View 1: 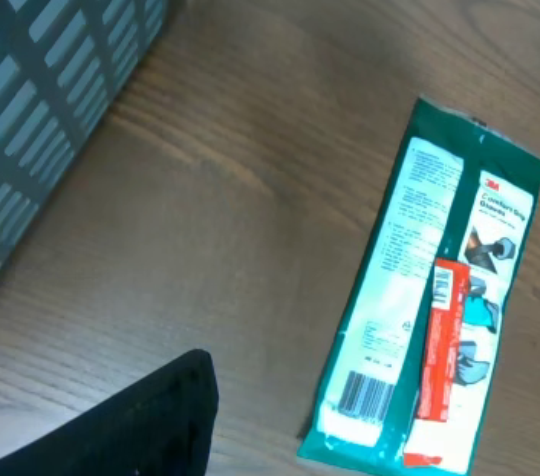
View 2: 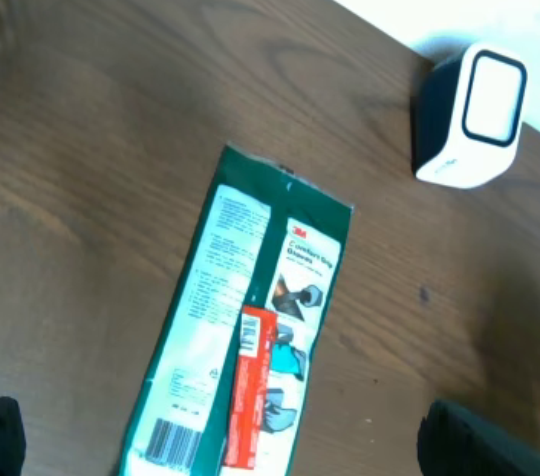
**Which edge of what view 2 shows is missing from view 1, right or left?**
Right.

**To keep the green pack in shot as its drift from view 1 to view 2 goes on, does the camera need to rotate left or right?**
Left.

